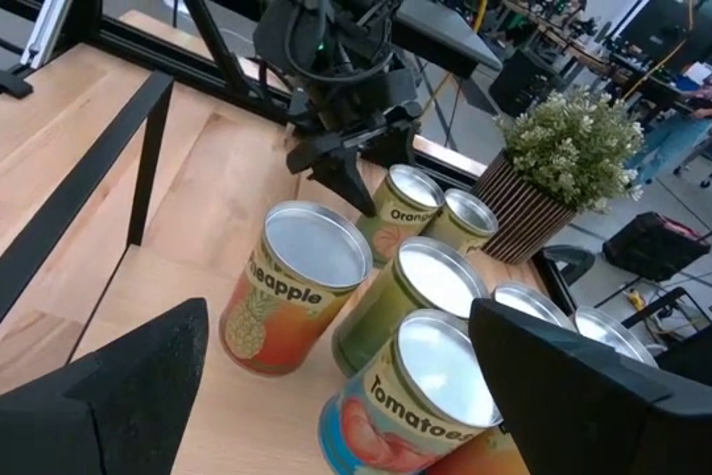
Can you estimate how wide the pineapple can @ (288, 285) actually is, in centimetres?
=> Approx. 6.4 centimetres.
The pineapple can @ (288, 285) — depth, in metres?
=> Approx. 0.240 metres.
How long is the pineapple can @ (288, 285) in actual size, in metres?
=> Approx. 0.120 metres.
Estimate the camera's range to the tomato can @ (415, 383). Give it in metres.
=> Approx. 0.206 metres.
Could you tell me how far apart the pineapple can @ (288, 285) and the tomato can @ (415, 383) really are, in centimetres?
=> Approx. 8.4 centimetres.
